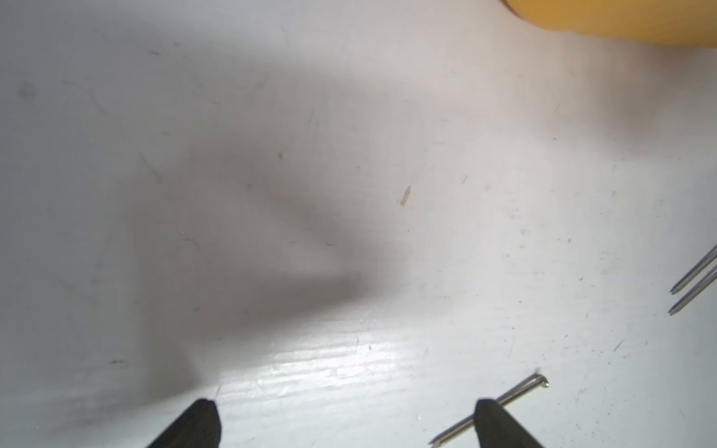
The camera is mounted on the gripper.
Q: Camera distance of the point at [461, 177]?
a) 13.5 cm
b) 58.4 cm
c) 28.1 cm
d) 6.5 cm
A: a
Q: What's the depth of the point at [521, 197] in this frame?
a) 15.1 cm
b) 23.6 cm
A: a
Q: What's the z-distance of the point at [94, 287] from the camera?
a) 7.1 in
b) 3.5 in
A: b
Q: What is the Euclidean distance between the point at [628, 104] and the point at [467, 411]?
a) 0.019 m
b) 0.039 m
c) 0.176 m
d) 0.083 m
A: c
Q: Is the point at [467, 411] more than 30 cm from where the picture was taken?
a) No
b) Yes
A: a
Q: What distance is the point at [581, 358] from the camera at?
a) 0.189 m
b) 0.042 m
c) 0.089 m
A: a
